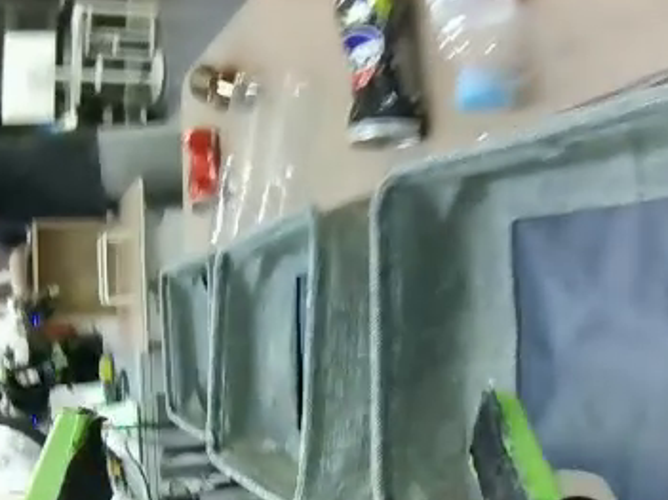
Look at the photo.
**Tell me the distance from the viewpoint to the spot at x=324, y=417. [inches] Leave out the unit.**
17.9

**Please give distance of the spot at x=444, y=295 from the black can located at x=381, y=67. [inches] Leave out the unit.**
7.1

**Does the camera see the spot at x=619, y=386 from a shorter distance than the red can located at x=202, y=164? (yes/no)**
yes

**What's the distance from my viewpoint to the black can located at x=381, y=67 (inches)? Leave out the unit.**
19.8

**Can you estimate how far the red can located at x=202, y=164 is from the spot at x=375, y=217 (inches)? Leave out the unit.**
23.9

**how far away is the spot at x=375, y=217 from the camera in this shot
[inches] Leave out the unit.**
16.3

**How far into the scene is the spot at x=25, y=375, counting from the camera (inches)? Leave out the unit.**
43.0

